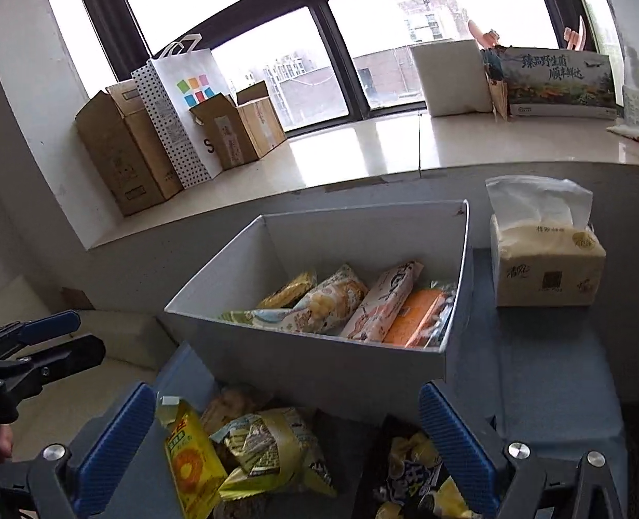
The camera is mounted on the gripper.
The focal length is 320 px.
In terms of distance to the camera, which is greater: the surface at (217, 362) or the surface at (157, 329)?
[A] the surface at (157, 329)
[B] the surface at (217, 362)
[A] the surface at (157, 329)
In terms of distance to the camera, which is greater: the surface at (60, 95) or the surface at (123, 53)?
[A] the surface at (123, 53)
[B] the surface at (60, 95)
[A] the surface at (123, 53)
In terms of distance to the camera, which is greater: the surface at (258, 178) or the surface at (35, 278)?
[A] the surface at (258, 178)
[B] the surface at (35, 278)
[B] the surface at (35, 278)
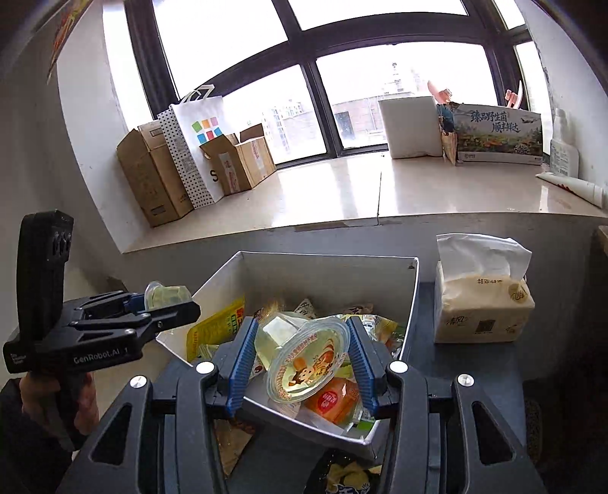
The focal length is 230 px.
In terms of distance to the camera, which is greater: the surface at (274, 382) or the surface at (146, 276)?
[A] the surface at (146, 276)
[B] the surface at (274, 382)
[A] the surface at (146, 276)
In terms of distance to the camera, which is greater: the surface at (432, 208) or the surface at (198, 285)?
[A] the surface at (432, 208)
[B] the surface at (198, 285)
[B] the surface at (198, 285)
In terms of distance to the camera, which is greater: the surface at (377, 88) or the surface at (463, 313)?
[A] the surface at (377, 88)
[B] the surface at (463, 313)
[A] the surface at (377, 88)
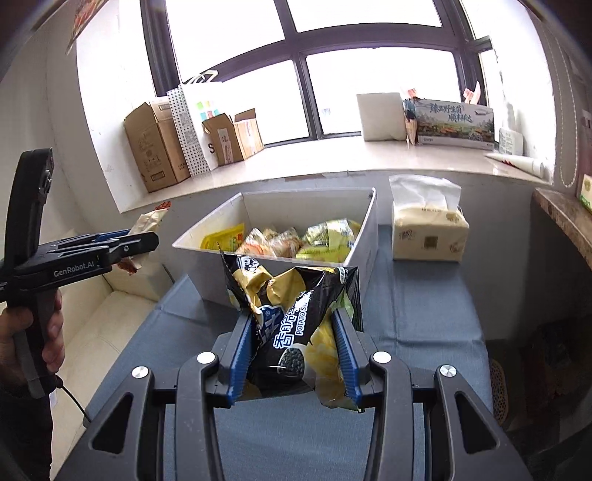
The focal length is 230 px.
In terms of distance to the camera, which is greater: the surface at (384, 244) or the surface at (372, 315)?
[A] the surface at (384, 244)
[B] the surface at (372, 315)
[A] the surface at (384, 244)
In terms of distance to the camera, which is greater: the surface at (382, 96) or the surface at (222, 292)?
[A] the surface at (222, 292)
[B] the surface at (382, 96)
[B] the surface at (382, 96)
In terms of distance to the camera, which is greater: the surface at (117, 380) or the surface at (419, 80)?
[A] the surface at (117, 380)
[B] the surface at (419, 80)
[B] the surface at (419, 80)
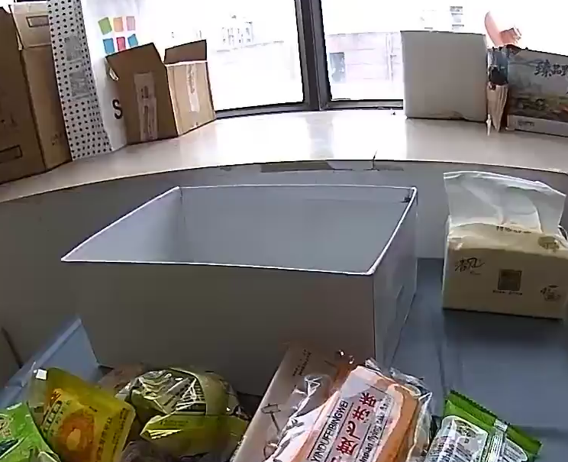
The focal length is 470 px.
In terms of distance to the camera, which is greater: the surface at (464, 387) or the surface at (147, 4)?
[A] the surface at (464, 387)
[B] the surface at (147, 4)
[B] the surface at (147, 4)
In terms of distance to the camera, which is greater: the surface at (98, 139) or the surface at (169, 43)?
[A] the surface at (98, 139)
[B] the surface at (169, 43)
[B] the surface at (169, 43)
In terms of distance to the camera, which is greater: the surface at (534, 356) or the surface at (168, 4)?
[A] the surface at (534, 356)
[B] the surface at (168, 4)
[B] the surface at (168, 4)
